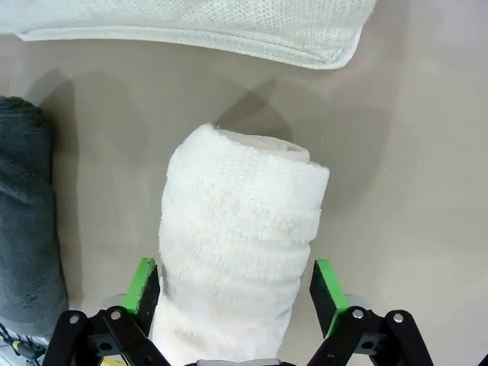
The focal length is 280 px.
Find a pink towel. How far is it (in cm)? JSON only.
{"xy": [237, 245], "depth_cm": 10.8}
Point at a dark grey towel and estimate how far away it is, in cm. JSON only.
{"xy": [27, 222], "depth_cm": 15.1}
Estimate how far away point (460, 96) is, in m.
0.137
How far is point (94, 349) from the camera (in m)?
0.082
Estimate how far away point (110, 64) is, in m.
0.163
